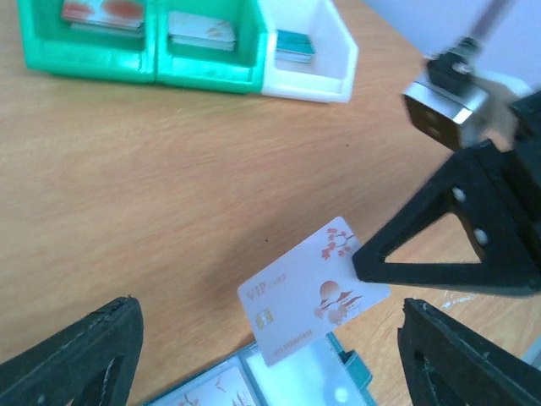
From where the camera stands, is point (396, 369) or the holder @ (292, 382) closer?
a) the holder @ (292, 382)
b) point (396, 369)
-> a) the holder @ (292, 382)
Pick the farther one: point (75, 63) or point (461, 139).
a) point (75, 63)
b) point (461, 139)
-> a) point (75, 63)
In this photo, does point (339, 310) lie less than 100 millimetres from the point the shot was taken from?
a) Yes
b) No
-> b) No
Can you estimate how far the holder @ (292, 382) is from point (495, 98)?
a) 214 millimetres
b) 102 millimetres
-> a) 214 millimetres
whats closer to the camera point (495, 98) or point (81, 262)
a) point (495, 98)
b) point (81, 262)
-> a) point (495, 98)
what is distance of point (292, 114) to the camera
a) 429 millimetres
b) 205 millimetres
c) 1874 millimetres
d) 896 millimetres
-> a) 429 millimetres
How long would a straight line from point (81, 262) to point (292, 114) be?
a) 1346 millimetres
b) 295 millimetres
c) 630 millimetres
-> b) 295 millimetres
